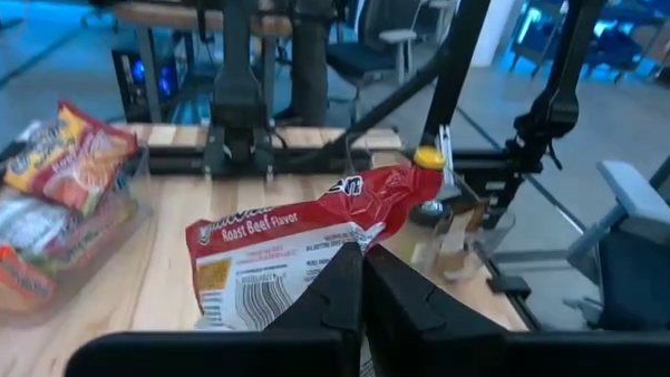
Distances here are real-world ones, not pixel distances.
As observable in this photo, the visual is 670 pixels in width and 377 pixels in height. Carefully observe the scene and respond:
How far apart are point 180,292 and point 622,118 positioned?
4.55 meters

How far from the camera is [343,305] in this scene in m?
0.07

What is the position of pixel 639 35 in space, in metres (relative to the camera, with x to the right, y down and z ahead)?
(3.429, -1.727, 4.097)

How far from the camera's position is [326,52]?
224.4 centimetres

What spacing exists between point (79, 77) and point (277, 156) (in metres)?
3.20

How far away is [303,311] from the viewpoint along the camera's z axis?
0.06 m

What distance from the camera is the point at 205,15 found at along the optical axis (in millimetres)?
1609

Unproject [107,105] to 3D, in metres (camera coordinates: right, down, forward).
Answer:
(-1.692, -0.618, 2.656)

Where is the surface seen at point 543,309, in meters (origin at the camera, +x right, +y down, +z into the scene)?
(0.902, 0.524, 1.548)

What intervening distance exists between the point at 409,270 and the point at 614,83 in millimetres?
5900

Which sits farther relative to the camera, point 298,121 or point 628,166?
point 298,121

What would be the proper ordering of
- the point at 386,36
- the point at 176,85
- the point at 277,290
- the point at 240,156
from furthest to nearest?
the point at 176,85 → the point at 386,36 → the point at 240,156 → the point at 277,290

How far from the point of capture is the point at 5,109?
2430 millimetres

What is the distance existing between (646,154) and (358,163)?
345.6cm

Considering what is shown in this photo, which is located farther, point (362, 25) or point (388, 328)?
point (362, 25)

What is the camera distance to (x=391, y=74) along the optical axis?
8.207ft

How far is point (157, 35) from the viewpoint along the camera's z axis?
1817mm

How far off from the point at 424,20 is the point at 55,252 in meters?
3.39

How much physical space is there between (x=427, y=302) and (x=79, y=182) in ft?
1.53

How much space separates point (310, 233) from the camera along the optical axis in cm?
11.5

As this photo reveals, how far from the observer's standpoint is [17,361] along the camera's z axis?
0.35 meters

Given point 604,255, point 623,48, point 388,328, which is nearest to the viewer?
point 388,328

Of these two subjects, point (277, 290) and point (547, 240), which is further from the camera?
point (547, 240)
